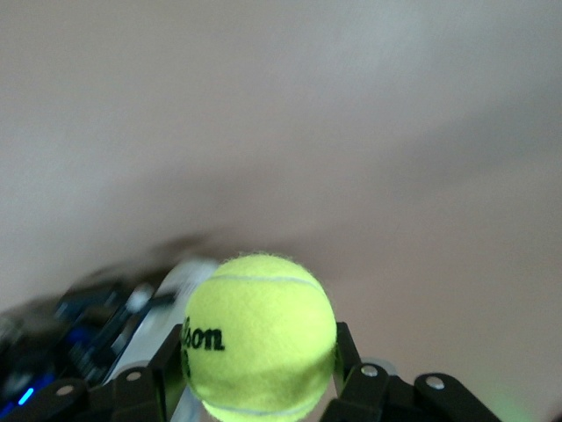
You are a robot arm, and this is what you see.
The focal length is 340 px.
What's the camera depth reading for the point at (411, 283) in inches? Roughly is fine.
18 inches
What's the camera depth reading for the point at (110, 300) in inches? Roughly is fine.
12 inches
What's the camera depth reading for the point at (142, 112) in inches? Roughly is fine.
15 inches
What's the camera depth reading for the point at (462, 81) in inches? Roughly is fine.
15 inches
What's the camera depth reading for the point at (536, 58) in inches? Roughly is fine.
15 inches
